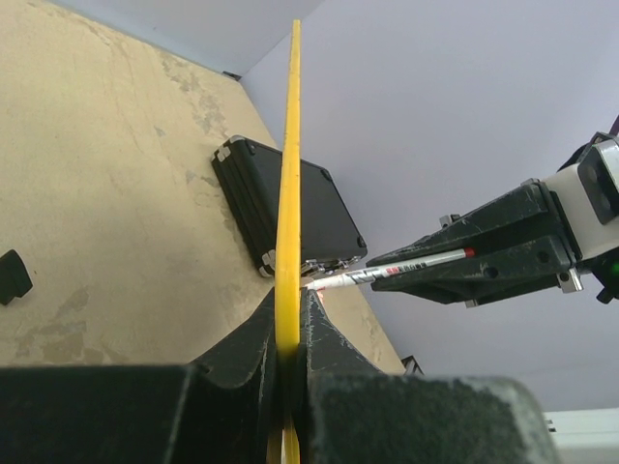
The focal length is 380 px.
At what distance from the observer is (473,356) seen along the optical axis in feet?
2.441

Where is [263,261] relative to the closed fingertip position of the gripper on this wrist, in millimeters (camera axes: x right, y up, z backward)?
(-62, -11, -358)

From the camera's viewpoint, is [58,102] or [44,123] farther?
[58,102]

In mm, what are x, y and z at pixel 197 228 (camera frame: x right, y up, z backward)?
(-145, 8, -463)

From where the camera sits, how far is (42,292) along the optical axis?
28.1cm

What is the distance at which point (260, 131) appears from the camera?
30.71 inches

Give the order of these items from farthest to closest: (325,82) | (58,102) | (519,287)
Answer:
1. (325,82)
2. (58,102)
3. (519,287)

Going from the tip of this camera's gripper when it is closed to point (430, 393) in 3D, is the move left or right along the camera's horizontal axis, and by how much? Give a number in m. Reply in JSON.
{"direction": "right", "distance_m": 0.018}

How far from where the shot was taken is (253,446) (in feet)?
0.193

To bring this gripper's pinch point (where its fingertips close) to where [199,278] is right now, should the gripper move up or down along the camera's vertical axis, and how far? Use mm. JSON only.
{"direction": "down", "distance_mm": 25}

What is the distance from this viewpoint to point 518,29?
0.654 meters

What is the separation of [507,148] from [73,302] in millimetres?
694

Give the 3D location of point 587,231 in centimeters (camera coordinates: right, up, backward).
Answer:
(17.1, 0.2, -23.5)

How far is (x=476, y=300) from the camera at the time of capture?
297mm

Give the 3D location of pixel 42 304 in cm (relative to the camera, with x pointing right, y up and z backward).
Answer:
(-20.3, -5.1, -27.6)

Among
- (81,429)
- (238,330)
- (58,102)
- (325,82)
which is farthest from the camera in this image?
(325,82)

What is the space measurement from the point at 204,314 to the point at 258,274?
127 millimetres

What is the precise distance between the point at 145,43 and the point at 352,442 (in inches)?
27.56

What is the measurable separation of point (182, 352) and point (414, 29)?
70.2 cm

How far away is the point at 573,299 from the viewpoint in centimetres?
66.9

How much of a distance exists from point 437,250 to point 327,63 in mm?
647

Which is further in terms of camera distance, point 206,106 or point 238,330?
point 206,106

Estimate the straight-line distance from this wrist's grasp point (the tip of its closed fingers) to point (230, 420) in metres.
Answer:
0.100

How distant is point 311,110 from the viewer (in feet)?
2.683

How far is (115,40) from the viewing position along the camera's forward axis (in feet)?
1.734

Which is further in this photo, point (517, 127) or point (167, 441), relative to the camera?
point (517, 127)

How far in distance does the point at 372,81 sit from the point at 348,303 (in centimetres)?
44.5
